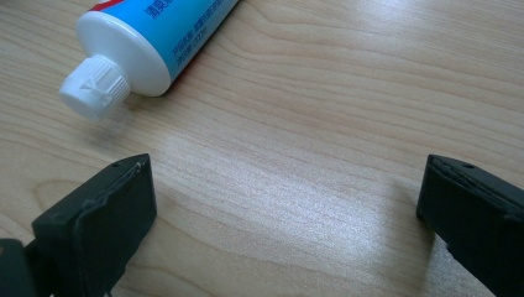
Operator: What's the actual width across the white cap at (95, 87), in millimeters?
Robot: 21
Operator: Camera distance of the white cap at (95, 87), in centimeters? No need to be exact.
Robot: 9
